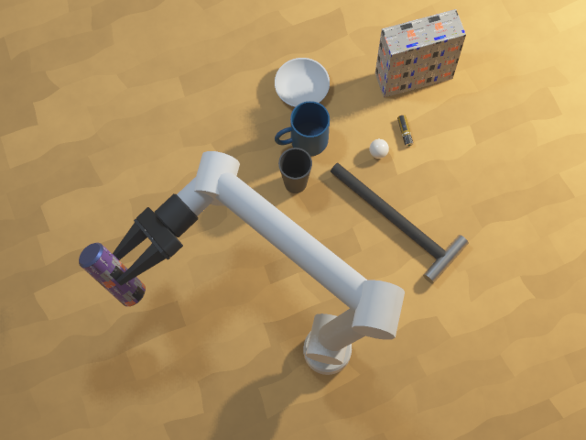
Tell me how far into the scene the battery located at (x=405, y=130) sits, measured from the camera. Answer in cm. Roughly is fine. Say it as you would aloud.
two hundred twenty-six centimetres
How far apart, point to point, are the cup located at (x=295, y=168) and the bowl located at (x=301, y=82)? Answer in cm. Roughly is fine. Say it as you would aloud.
twenty centimetres
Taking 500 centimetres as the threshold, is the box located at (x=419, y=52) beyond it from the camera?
nope
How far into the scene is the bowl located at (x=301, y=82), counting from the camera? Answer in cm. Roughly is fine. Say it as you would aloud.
two hundred thirty-one centimetres
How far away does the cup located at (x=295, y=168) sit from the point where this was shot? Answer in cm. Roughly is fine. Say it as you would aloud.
two hundred twenty-two centimetres
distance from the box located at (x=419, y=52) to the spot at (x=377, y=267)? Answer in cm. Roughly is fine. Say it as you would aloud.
forty-three centimetres
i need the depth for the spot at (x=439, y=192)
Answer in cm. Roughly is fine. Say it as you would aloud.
two hundred twenty-three centimetres
